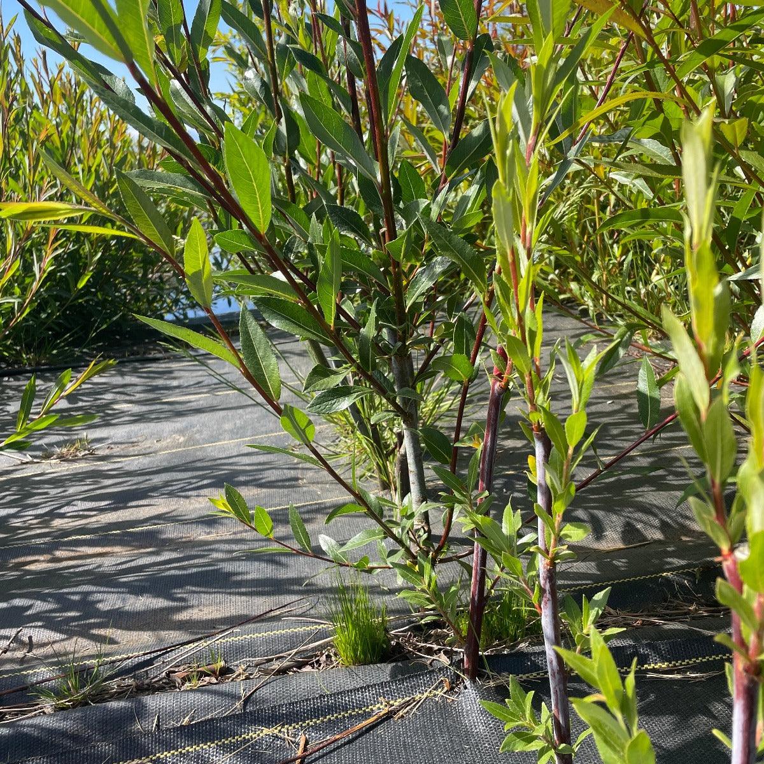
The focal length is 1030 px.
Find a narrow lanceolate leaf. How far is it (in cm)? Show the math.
Position in the image: (402, 60)
Opposite edges: (387, 117), (420, 5)
Size in pixels = √((420 − 387)² + (117 − 5)²) = 117 px
Real size ≈ 9.1 cm
Depth = focal length × real size ÷ size in pixels = 1030 × 9.1 ÷ 117 = 80.1 cm
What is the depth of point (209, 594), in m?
1.224
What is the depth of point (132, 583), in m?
1.271
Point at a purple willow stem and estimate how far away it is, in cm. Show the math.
Position in the image: (481, 551)
Opposite edges: (470, 679), (500, 347)
Size in pixels = √((500 − 470)² + (679 − 347)²) = 333 px
Real size ≈ 27.9 cm
Depth = focal length × real size ÷ size in pixels = 1030 × 27.9 ÷ 333 = 86.3 cm
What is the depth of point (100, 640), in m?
1.147
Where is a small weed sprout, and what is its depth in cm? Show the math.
Position in the image: (358, 625)
Opposite edges: (340, 578), (368, 662)
Size in pixels = √((368 − 340)² + (662 − 578)²) = 89 px
Real size ≈ 8.9 cm
Depth = focal length × real size ÷ size in pixels = 1030 × 8.9 ÷ 89 = 103.0 cm
